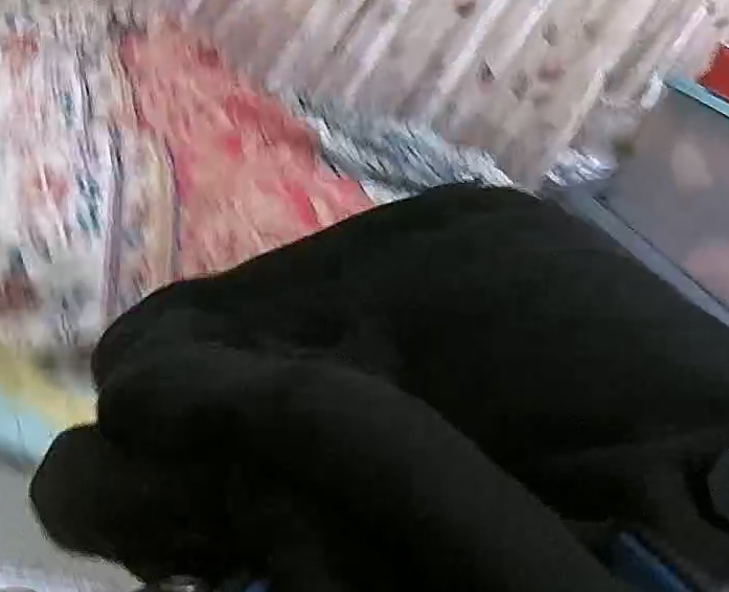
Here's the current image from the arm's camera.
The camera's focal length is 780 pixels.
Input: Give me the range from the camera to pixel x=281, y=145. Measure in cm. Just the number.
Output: 74.2
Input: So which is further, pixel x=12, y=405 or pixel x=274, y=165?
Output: pixel x=274, y=165
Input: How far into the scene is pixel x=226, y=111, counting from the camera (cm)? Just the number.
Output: 74.3
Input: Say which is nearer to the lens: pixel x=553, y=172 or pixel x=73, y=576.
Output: pixel x=73, y=576
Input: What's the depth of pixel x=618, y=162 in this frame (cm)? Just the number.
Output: 147.2
